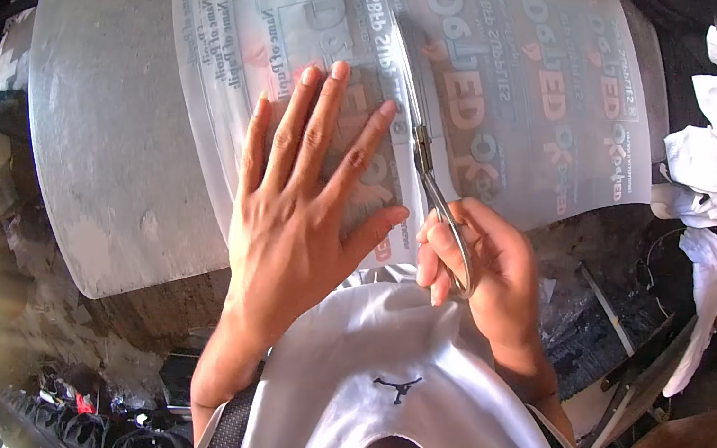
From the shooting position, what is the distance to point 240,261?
212 mm

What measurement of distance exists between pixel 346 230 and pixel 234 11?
20.5 cm

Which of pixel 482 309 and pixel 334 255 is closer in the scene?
pixel 482 309

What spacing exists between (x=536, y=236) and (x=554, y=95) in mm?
1074

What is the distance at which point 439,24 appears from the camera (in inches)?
7.38

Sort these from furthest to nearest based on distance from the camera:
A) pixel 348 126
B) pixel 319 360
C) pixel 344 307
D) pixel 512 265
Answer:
pixel 344 307, pixel 319 360, pixel 348 126, pixel 512 265

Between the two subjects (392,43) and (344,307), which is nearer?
(392,43)

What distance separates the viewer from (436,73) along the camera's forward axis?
204mm

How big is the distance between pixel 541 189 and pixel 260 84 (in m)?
0.265

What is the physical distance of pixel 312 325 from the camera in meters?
0.355

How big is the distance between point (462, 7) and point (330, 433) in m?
0.391

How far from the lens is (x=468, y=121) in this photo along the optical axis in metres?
0.217

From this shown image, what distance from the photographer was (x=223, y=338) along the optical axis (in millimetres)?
233

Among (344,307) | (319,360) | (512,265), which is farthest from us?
(344,307)

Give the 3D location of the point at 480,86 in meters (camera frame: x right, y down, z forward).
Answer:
(0.099, -0.114, 0.208)

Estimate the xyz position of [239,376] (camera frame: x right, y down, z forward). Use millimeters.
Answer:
(-128, 160, 262)

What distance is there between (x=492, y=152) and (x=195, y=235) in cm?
26.7

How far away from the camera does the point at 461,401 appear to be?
0.845ft

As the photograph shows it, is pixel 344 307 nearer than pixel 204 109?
No

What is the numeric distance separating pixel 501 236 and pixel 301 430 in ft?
0.837

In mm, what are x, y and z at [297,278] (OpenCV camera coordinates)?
(-44, 39, 206)

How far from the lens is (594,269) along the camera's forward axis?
48.33 inches

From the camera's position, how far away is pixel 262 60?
7.37 inches
